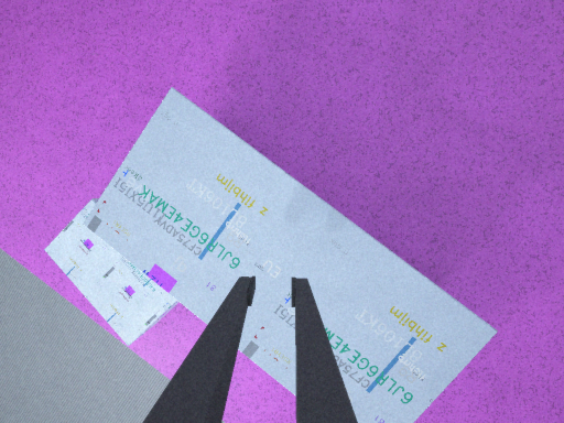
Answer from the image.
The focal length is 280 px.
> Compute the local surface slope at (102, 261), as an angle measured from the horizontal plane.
0 degrees
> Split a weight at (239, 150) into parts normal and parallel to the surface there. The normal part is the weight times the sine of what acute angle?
90 degrees
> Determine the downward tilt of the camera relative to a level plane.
82 degrees
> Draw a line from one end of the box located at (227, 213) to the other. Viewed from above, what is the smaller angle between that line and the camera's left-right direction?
37 degrees
